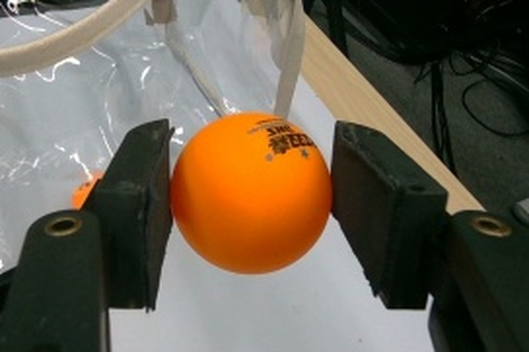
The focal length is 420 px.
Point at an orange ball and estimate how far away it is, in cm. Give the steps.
Pixel: (249, 176)
Endpoints: (251, 113), (251, 273)
Apparent size = 273 − 113 = 160 px
True size ≈ 3.2 cm
Distance = focal length × true size / apparent size = 420 × 3.2 / 160 = 8.4 cm
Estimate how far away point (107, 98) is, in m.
0.396
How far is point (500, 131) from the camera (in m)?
1.411
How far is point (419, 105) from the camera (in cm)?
144.3
